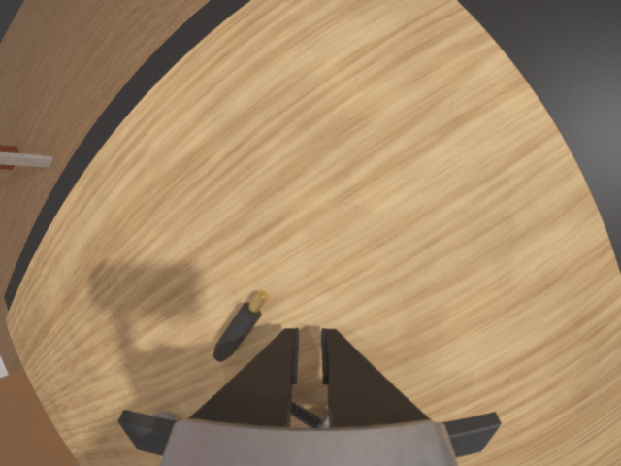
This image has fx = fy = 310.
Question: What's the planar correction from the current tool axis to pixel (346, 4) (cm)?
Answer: Right: 1.8 centimetres, then up: 14.6 centimetres.

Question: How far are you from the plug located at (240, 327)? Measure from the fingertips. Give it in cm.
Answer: 3.5 centimetres.

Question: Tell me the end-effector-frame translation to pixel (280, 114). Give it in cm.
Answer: Left: 1.4 centimetres, then up: 8.8 centimetres, then forward: 4.3 centimetres.

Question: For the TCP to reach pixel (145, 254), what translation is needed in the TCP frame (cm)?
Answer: Left: 9.8 centimetres, then up: 1.4 centimetres, then forward: 4.6 centimetres.

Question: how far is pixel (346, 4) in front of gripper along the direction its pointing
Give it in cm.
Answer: 5.2 centimetres.

